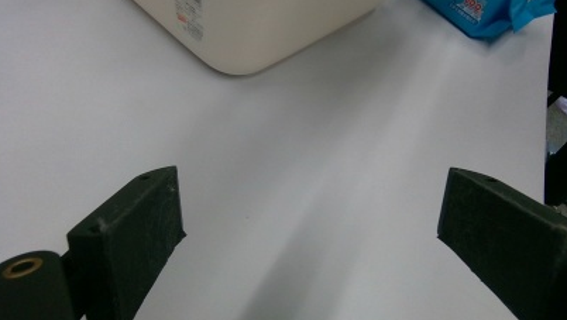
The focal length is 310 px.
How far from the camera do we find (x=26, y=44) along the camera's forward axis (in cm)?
21.1

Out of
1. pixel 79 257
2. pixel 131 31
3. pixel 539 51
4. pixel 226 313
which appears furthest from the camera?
pixel 539 51

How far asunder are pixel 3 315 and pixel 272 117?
0.19m

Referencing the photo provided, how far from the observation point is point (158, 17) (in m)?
0.22

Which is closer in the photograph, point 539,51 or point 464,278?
point 464,278

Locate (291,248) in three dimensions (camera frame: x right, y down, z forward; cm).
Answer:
(0.4, 5.1, 17.5)

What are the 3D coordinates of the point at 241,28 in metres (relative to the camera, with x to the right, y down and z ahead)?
(-0.025, -0.079, 0.185)

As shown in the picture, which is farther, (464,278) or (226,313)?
(464,278)

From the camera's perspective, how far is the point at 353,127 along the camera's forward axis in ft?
0.77

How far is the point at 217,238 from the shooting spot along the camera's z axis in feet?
0.56

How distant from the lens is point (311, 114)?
0.763 feet

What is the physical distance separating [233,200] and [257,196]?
0.01m

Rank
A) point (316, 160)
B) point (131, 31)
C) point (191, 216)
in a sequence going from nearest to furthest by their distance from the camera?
point (191, 216), point (316, 160), point (131, 31)

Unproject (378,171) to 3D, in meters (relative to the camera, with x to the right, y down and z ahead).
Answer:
(0.068, 0.008, 0.218)

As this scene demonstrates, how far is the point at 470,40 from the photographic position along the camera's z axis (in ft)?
1.13

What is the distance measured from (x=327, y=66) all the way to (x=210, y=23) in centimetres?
11.7

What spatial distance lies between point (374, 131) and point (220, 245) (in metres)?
0.14

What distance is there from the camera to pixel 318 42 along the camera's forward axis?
11.14 inches

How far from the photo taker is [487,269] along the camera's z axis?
7.0 centimetres

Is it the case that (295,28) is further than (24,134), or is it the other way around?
(295,28)

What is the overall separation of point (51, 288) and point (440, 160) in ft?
0.81

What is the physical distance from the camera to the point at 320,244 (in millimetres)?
180

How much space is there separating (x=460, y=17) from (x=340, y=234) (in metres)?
0.31
